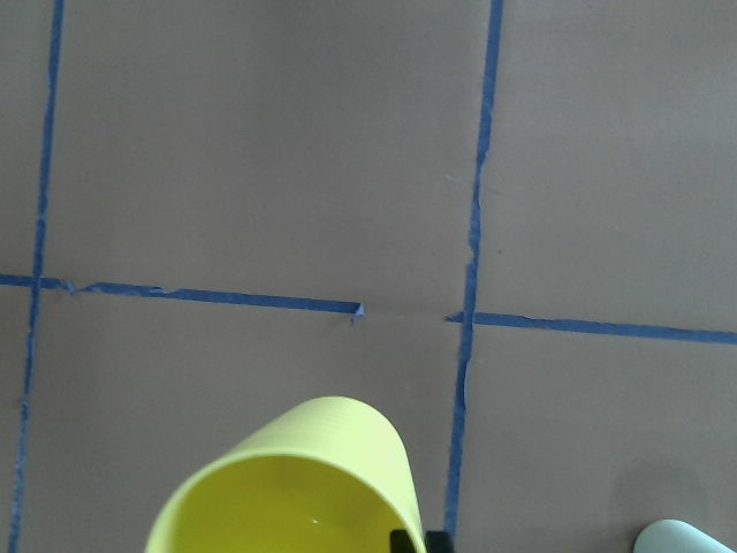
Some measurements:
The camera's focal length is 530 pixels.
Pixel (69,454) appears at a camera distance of 48.7 centimetres.
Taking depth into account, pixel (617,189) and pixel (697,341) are 13.8 centimetres apart.
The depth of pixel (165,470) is 47.6 centimetres.
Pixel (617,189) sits 43.7 centimetres from the camera.
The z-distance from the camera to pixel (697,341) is 42.7 centimetres.
